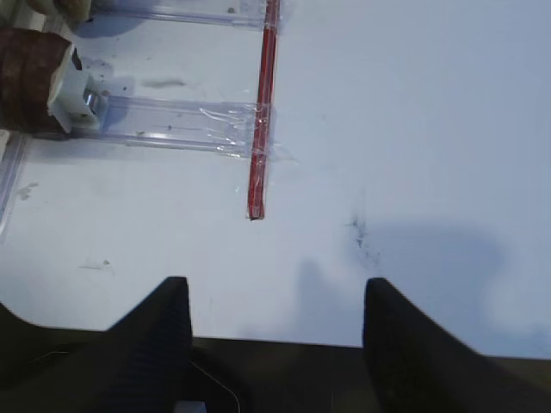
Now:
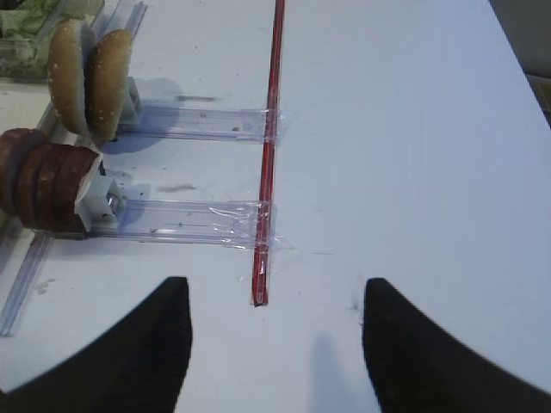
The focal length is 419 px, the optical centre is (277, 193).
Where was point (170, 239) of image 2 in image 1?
[159, 144]
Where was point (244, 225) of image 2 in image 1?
[241, 132]
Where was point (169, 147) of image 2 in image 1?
[153, 31]
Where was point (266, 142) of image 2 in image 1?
[267, 29]
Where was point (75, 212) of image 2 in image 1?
[49, 113]
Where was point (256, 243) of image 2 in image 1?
[253, 153]
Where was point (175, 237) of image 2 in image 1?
[164, 141]
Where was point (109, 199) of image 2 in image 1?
[88, 96]
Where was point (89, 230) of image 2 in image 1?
[68, 131]
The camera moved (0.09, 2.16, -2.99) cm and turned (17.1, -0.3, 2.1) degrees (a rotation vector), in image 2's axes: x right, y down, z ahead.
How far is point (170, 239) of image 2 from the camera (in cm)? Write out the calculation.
Same point in image 1: (159, 144)
Lens distortion: small
Corrected for the turn = (159, 144) rotated by (-17.1, 0.3, -2.1) degrees = (161, 274)
Parallax in y = 274 - 239 = 35 px
Pixels from centre = 274 - 193 = 81 px
Depth = (focal length * move down - pixels from centre * move ahead) / parallax = (419 * 2.16 - 81 * (-2.99)) / 35 = (905.04 - (-242.19)) / 35 = 1147.23 / 35 = 32.8 cm
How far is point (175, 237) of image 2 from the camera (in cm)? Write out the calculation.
Same point in image 1: (164, 141)
Lens distortion: small
Corrected for the turn = (164, 141) rotated by (-17.1, 0.3, -2.1) degrees = (166, 271)
Parallax in y = 271 - 237 = 34 px
Pixels from centre = 271 - 193 = 78 px
Depth = (focal length * move down - pixels from centre * move ahead) / parallax = (419 * 2.16 - 78 * (-2.99)) / 34 = (905.04 - (-233.22)) / 34 = 1138.26 / 34 = 33.5 cm
